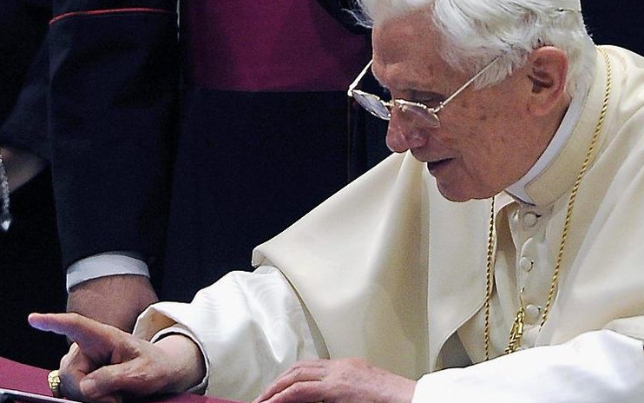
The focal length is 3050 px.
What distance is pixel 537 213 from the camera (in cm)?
615

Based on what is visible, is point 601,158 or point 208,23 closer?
point 601,158

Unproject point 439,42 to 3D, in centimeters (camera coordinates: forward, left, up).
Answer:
(558, -21, 29)

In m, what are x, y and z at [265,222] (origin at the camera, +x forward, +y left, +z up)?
(7.94, 0.15, -0.06)

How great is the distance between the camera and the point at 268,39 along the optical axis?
783 cm

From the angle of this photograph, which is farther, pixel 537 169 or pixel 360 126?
pixel 360 126

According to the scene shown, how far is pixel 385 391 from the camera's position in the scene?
510cm

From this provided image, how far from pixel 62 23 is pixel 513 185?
233cm

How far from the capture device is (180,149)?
26.3 feet

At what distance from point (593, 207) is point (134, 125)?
227cm

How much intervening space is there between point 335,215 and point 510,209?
0.55 meters

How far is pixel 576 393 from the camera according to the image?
16.1 feet

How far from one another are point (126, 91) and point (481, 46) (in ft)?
8.37

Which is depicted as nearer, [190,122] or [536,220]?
[536,220]

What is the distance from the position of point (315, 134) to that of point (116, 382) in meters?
2.81

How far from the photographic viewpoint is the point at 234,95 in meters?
7.91

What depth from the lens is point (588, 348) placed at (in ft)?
16.5

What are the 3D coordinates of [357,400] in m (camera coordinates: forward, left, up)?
(5.07, -0.06, -0.33)

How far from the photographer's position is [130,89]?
795 centimetres

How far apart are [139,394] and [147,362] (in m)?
0.06

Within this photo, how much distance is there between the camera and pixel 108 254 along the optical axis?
7884 millimetres
